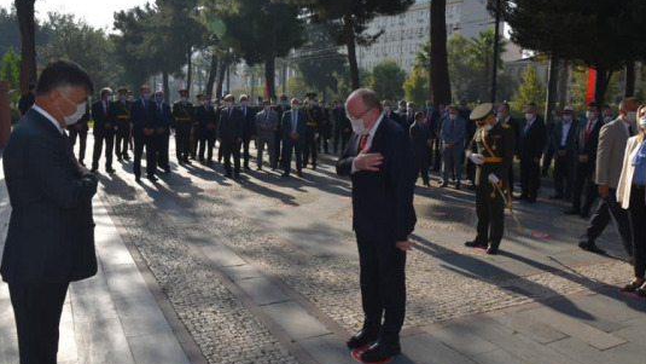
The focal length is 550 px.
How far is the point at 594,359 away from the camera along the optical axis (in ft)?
14.0

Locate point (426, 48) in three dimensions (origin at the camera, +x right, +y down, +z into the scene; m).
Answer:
(11.79, -15.09, 62.10)

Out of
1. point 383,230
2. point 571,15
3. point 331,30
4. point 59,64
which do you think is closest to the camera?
point 59,64

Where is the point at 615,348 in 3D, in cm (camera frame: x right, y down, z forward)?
(237, 135, 448)

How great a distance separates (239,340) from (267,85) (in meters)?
32.1

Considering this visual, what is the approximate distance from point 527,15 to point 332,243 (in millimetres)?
13078

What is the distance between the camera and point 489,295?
572 cm

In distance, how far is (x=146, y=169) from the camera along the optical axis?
13869 millimetres

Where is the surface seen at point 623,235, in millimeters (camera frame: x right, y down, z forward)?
(3746, 661, 6873)

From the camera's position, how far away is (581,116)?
41.4 ft

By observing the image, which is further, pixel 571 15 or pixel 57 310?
pixel 571 15

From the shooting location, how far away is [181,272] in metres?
6.22

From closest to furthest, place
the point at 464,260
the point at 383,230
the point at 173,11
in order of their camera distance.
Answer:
the point at 383,230, the point at 464,260, the point at 173,11

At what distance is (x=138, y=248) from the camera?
23.6 ft

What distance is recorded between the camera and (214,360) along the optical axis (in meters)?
4.11

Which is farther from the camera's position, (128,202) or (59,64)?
(128,202)

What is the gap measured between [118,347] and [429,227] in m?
5.73

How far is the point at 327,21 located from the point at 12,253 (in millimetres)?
27277

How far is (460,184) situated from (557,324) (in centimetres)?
875

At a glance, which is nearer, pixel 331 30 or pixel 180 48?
pixel 331 30

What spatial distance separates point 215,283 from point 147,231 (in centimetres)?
271

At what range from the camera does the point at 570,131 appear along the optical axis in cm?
1173

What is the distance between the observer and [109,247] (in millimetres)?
7208
